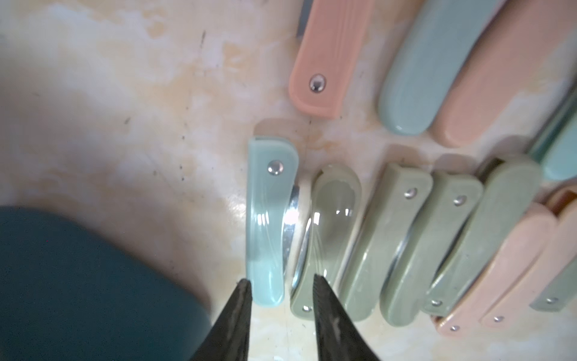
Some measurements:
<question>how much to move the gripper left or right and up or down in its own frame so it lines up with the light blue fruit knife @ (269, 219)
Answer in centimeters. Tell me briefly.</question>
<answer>It's 0.8 centimeters to the left and 2.8 centimeters up.</answer>
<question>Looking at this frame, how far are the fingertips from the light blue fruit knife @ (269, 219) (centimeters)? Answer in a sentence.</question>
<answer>The gap from the gripper tips to the light blue fruit knife @ (269, 219) is around 3.3 centimeters.</answer>
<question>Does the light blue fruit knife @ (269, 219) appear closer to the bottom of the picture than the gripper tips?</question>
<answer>No.</answer>
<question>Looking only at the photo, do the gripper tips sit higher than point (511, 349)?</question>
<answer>Yes.</answer>
